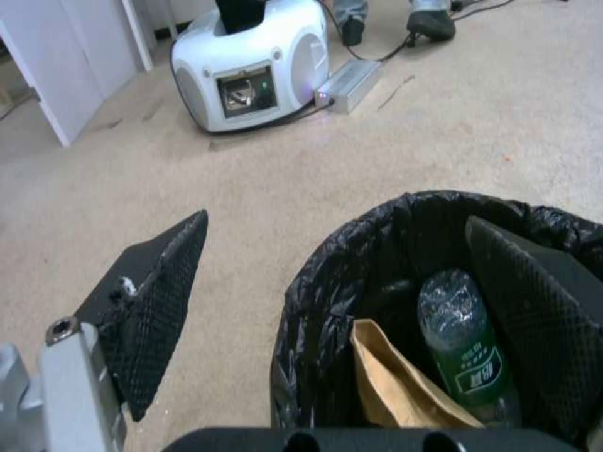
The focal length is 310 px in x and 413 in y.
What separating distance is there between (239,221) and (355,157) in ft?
1.094

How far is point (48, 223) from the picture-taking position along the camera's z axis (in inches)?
36.32

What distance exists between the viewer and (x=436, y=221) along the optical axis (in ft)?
0.919

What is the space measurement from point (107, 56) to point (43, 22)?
323 mm

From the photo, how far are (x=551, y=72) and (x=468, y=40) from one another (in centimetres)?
34.7

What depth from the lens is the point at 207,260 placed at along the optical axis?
0.679 m

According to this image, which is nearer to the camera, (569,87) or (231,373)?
(231,373)

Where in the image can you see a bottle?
(468, 351)

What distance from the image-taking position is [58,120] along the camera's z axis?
1.293 metres

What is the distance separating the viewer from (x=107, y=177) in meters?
1.029

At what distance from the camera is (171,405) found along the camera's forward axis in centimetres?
48.4

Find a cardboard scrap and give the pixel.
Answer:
(393, 383)

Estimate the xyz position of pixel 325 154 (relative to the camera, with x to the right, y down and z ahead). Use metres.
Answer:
(0.068, -0.155, 0.863)

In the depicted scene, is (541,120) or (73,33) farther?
(73,33)

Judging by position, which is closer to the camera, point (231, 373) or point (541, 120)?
point (231, 373)

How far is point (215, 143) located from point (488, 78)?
89.5cm

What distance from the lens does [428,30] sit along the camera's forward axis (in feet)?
3.757

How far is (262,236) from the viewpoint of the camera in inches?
27.39

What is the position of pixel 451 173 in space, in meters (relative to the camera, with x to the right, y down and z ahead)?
(0.352, -0.096, 0.718)
